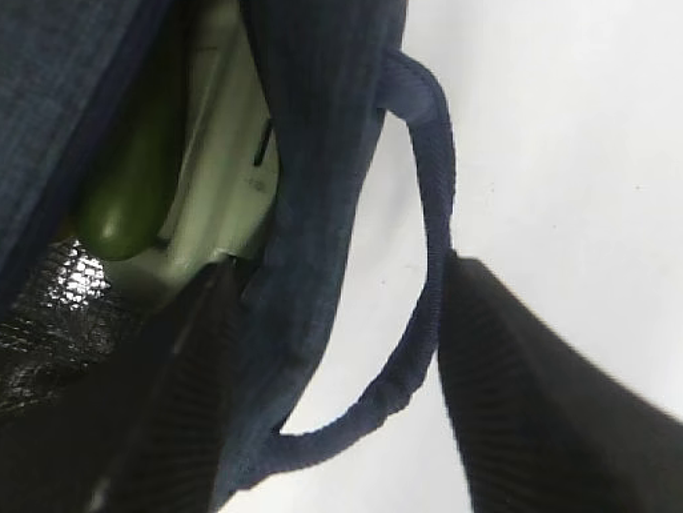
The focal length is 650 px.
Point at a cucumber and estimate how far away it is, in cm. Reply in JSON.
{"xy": [127, 192], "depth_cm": 23.1}
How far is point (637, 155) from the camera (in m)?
0.402
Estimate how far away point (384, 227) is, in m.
0.367
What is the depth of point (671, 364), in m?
0.408
